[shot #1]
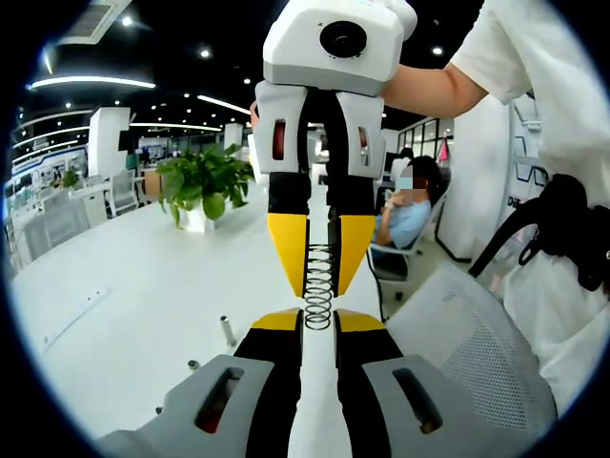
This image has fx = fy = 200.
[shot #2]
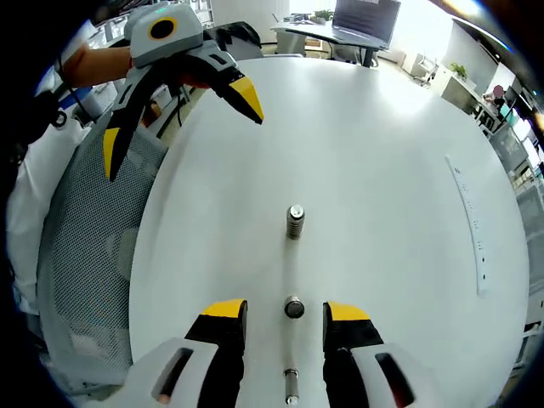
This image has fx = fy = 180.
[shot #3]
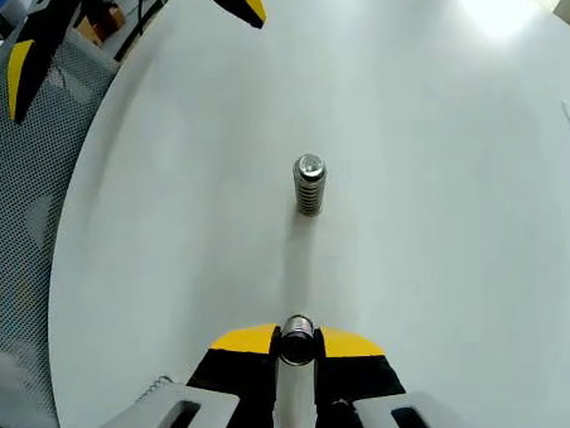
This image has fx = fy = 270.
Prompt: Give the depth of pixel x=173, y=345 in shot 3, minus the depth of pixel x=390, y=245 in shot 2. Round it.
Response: -0.04 metres

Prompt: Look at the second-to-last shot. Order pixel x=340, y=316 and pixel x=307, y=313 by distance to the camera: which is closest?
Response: Pixel x=340, y=316

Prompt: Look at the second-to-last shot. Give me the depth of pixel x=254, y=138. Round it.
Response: 0.26 metres

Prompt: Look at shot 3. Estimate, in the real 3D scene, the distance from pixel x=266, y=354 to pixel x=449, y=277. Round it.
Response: 0.14 metres

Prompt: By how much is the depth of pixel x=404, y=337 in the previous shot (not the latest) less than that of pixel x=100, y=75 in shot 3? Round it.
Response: 0.08 metres

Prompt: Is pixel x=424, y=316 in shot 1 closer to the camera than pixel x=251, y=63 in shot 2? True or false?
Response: True

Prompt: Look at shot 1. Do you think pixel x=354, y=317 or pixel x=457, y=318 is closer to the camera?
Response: Pixel x=354, y=317

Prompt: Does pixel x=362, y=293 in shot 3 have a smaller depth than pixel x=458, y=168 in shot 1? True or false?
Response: True

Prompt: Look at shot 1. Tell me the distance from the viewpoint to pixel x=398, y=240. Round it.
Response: 0.98 metres

